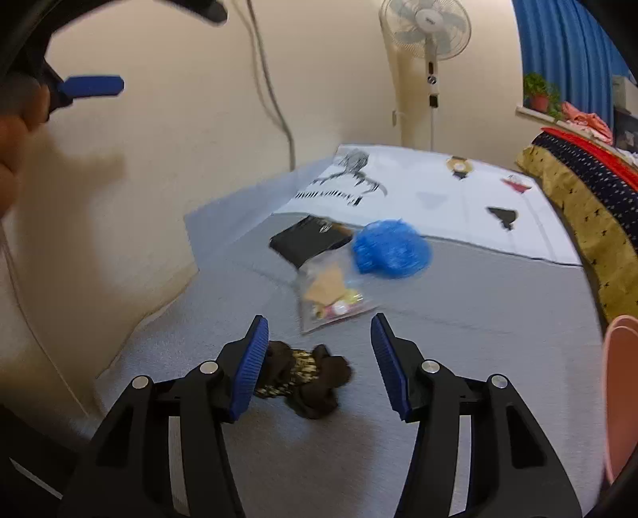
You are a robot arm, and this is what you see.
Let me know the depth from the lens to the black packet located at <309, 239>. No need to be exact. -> 29 cm.
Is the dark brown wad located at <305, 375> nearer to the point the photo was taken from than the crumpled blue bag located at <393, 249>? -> Yes.
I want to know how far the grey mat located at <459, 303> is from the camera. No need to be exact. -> 20 cm.
